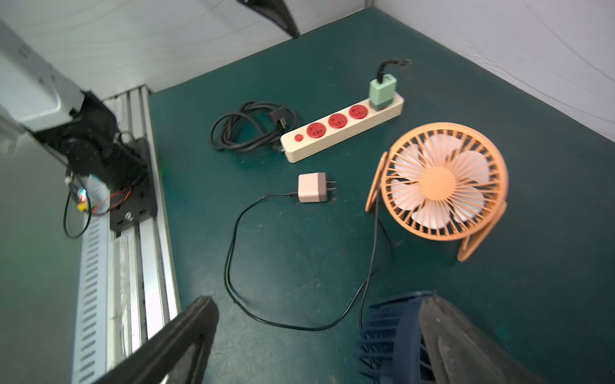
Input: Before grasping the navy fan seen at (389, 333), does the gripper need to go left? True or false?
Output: false
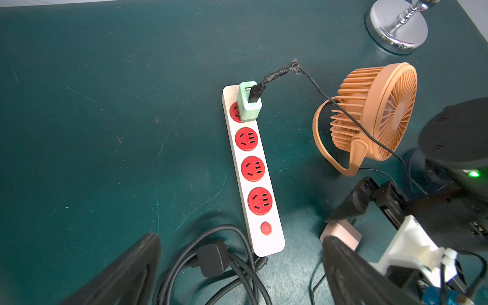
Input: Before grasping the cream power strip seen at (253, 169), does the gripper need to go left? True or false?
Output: false
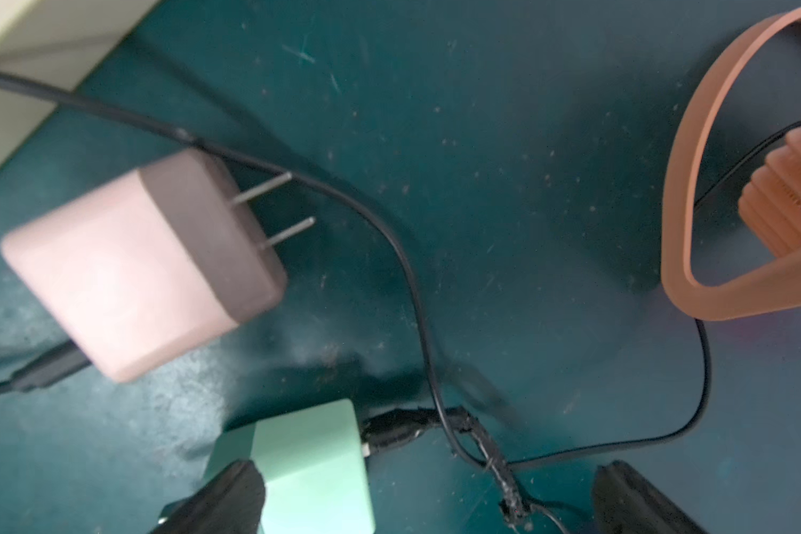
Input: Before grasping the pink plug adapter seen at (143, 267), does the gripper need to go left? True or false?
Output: true
